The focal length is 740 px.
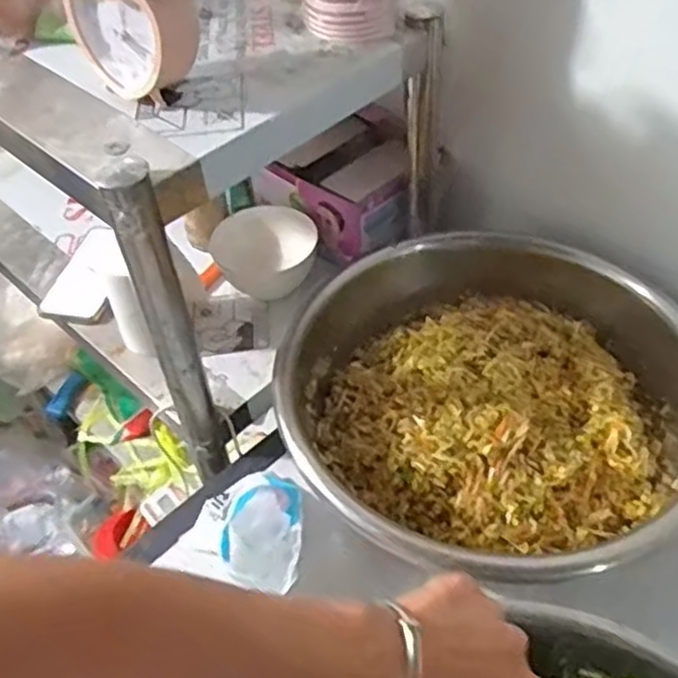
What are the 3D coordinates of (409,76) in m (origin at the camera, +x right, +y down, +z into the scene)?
(0.070, -0.260, 0.723)

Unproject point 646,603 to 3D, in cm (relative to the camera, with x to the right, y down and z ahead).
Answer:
(27.4, 23.5, 66.7)

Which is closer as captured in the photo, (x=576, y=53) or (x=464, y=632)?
(x=464, y=632)

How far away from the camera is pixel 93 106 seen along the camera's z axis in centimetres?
61.2

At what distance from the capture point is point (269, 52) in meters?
0.674

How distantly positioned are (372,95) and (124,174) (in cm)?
25.0

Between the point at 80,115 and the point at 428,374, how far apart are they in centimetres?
39.6

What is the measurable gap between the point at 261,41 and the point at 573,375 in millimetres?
445

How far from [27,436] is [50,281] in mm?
845

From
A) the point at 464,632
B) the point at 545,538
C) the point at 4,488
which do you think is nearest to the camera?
the point at 464,632

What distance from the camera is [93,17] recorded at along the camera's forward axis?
1.982ft

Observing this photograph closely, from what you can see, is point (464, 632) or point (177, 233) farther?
point (177, 233)

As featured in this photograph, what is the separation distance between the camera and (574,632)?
0.512 metres

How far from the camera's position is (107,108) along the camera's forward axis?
2.023 feet

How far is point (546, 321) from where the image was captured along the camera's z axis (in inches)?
30.29

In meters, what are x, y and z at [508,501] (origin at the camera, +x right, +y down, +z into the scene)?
(0.147, 0.141, 0.649)

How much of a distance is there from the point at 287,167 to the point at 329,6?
0.239 meters

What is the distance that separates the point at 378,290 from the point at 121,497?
907mm

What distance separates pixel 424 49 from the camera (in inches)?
27.79

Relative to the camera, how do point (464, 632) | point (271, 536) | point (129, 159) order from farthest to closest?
point (271, 536) → point (129, 159) → point (464, 632)

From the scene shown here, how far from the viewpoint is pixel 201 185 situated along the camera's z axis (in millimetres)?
585

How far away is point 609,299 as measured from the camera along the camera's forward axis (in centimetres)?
81.5

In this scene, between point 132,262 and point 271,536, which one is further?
point 271,536
